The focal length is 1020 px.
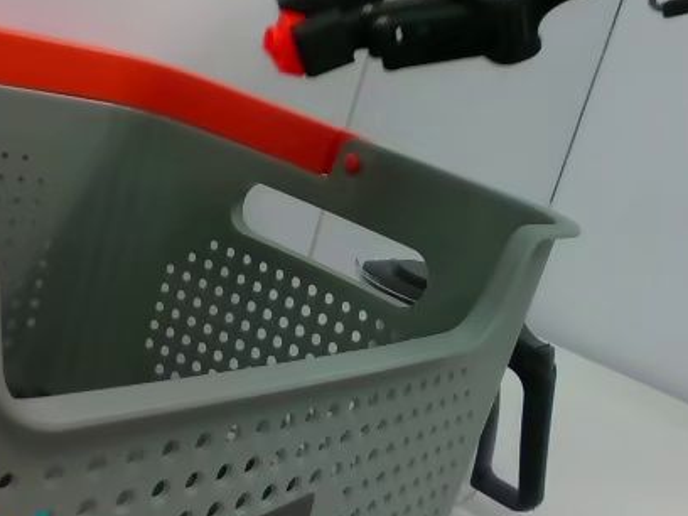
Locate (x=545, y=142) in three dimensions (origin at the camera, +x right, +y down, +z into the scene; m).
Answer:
(0.182, -0.105, 0.927)

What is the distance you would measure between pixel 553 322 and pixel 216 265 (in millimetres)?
570

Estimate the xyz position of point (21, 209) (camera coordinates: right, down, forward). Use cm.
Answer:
(-14.7, -2.2, 47.6)

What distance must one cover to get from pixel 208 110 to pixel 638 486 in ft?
1.299

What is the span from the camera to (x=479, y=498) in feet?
1.946

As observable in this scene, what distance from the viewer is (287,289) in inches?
18.86

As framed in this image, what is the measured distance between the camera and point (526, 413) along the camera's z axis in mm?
538

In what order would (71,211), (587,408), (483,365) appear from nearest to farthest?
(483,365) → (71,211) → (587,408)

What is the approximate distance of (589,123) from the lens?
97.0 cm

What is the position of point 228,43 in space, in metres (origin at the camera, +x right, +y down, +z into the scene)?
(-0.063, -0.117, 0.565)

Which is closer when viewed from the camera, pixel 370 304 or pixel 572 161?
pixel 370 304

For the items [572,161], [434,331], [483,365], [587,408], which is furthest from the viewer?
[572,161]

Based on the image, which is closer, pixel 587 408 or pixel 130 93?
pixel 130 93

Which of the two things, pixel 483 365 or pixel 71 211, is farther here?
pixel 71 211

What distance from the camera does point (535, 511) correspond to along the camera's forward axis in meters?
0.601

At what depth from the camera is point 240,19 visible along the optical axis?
1.854 ft

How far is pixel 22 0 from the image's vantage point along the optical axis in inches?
18.09

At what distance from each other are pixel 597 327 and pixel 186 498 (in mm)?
782

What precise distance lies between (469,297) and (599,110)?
0.596 m

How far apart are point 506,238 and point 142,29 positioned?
0.727ft

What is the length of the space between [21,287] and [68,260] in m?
0.025

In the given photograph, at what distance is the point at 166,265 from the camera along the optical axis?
0.508 meters

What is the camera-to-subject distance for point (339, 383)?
0.267 m
